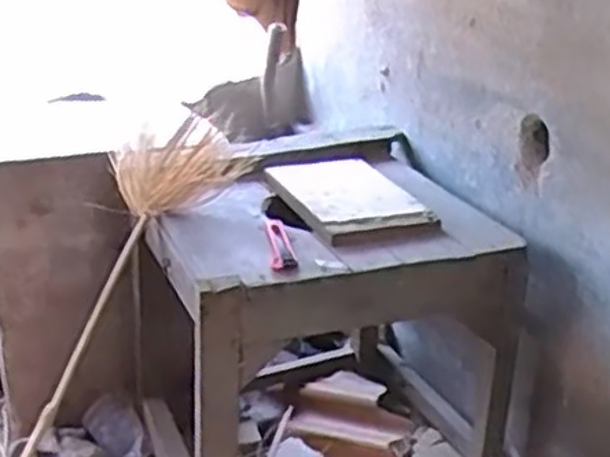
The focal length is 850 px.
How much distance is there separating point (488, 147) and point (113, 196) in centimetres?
56.7

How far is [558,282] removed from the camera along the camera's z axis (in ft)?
3.657

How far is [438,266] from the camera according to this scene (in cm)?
106.6

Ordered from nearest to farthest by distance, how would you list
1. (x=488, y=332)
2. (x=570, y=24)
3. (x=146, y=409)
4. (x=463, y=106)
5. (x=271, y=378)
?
1. (x=570, y=24)
2. (x=488, y=332)
3. (x=463, y=106)
4. (x=146, y=409)
5. (x=271, y=378)

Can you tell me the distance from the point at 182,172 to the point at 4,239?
1.220 ft

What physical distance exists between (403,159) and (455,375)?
0.363m

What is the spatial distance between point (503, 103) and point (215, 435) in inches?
22.93

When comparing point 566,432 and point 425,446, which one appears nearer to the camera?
point 566,432

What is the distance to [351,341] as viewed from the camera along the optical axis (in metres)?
1.583

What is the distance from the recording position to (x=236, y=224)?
115.9cm

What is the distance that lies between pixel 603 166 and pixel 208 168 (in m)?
0.532

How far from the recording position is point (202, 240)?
114.1 cm

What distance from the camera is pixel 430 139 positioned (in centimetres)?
136.6

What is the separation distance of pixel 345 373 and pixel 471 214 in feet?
1.640

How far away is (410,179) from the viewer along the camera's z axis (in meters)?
1.373

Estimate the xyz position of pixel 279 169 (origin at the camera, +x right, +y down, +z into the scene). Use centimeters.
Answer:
(-3.8, -9.0, 130.0)

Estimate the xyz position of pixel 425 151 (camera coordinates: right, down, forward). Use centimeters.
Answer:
(19.6, -12.6, 138.1)

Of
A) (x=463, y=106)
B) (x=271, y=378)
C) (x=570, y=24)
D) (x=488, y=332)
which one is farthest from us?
(x=271, y=378)

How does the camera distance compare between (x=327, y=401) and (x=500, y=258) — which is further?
(x=327, y=401)

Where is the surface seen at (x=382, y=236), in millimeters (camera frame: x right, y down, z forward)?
(101, 10, 1110)

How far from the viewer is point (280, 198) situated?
4.057 feet

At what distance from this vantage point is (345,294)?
1025 millimetres
